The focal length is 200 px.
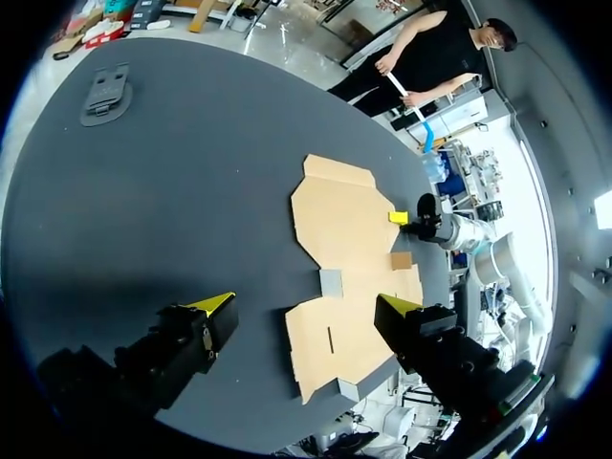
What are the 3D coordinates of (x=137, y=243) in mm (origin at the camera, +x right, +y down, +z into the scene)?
(-165, 18, 143)

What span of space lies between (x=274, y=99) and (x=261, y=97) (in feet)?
0.089

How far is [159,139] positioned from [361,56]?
343.0 centimetres

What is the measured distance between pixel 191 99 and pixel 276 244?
236mm

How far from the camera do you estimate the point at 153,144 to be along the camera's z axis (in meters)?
0.168

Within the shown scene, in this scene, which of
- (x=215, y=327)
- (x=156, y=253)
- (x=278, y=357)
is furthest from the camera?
(x=278, y=357)

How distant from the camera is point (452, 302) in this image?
108.6 cm

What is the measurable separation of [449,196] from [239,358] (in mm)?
4608

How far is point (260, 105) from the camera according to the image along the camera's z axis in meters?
0.279

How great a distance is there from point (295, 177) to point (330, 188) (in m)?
0.067

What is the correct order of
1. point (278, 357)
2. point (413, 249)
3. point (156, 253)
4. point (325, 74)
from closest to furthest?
point (156, 253)
point (278, 357)
point (413, 249)
point (325, 74)

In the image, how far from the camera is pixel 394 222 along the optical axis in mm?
421

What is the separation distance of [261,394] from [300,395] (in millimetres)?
60

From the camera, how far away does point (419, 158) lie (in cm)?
75.3

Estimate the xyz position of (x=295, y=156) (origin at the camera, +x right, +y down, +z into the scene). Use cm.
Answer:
(-2.0, -10.4, 29.6)

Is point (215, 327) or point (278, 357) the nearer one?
point (215, 327)

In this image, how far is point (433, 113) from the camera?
2835mm

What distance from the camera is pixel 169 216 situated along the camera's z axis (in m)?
0.170

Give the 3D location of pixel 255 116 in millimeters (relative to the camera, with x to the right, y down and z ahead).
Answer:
(-79, -165, 269)

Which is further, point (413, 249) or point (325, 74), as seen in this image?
point (325, 74)

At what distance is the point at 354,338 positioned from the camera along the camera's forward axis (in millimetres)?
279

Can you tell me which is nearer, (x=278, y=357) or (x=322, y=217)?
(x=278, y=357)

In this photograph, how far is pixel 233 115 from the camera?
24.5cm
